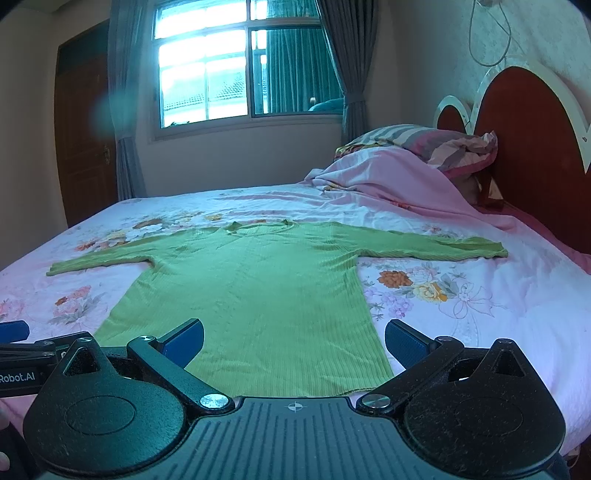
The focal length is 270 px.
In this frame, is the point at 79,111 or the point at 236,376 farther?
the point at 79,111

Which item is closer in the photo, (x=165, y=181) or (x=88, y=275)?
(x=88, y=275)

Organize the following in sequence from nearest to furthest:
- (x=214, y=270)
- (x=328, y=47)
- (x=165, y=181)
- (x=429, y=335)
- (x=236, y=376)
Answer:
1. (x=236, y=376)
2. (x=429, y=335)
3. (x=214, y=270)
4. (x=328, y=47)
5. (x=165, y=181)

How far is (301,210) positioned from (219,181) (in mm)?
1438

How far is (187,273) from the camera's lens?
504mm

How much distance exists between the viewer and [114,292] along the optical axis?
0.445 m

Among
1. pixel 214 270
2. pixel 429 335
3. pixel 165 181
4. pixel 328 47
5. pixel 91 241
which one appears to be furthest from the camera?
pixel 165 181

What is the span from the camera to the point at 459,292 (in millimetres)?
400

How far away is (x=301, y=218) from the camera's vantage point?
792 mm

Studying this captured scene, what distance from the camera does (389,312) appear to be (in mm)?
372

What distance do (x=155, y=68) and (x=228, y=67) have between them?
0.662 m

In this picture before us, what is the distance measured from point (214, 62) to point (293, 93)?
743 mm

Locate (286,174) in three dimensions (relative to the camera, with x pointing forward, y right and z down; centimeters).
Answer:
(207.8, -4.8, -62.7)

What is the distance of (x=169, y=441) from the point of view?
0.040m

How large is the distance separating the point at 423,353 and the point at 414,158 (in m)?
0.926

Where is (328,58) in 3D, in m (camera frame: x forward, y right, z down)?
(1.883, 0.303, -1.659)

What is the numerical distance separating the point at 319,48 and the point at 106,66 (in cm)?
192.5

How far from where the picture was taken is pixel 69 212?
2103mm

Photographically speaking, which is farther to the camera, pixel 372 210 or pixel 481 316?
pixel 372 210

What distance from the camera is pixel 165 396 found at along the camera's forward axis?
0.054 metres

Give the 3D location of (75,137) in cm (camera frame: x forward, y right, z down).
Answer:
(183.1, -208.3, -113.0)

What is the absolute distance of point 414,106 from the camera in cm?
162.7

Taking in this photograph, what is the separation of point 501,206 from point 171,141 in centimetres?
224.0
